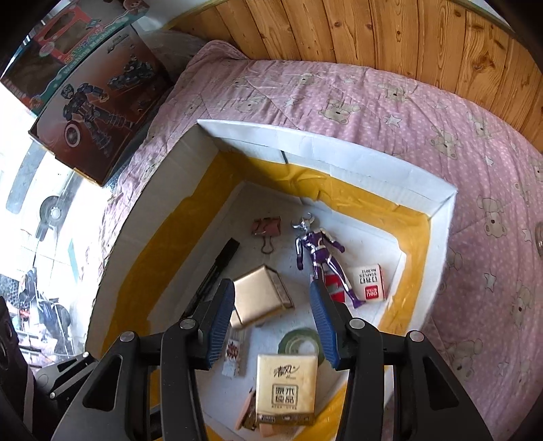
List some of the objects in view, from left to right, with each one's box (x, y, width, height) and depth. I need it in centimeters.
- white cardboard box: [87, 120, 369, 320], 10.9 cm
- gold box: [230, 265, 64, 64], 17.2 cm
- gold box: [256, 355, 62, 70], 14.1 cm
- green tape roll: [278, 328, 46, 38], 18.8 cm
- purple action figure: [291, 213, 74, 95], 20.1 cm

